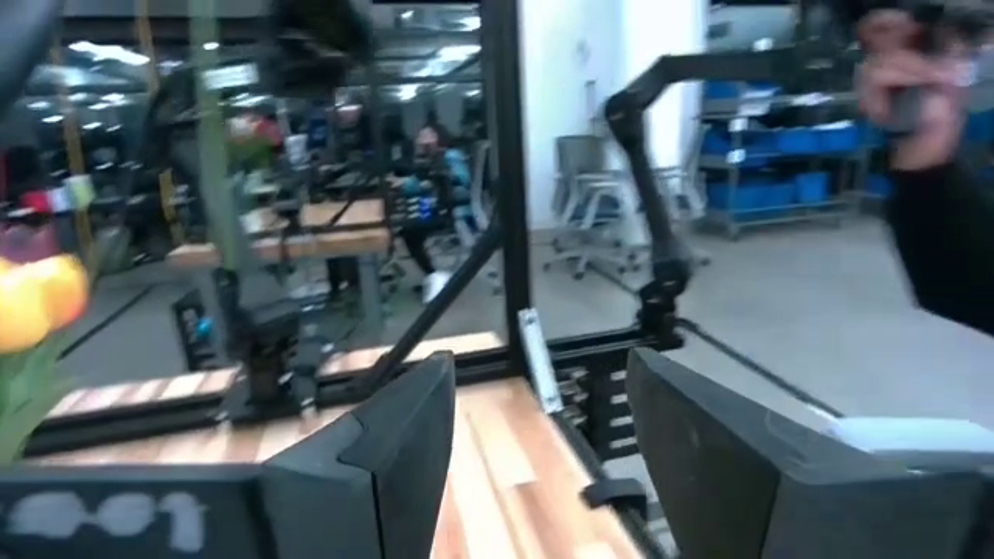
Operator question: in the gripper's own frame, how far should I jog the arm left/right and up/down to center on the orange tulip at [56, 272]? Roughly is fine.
258 millimeters left / 33 millimeters down

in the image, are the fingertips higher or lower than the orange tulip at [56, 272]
lower

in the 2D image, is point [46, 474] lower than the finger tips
yes

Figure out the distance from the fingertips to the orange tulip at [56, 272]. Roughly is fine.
308 millimeters

